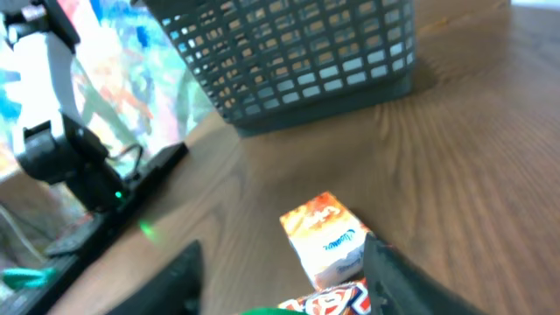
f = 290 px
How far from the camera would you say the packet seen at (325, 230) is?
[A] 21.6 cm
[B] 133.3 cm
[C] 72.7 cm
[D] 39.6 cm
A
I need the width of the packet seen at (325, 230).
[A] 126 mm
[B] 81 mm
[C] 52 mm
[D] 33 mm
C
